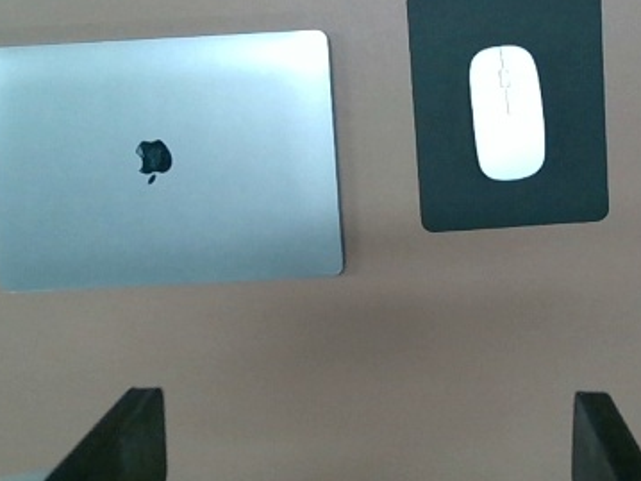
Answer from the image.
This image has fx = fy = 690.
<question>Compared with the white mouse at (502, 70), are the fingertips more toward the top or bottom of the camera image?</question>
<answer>Bottom.</answer>
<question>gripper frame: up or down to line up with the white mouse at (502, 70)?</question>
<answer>Up.</answer>
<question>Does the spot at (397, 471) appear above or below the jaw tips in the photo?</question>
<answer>Below.</answer>
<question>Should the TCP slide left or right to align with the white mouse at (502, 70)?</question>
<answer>Right.</answer>
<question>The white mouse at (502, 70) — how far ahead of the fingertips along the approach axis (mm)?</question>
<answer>423 mm.</answer>
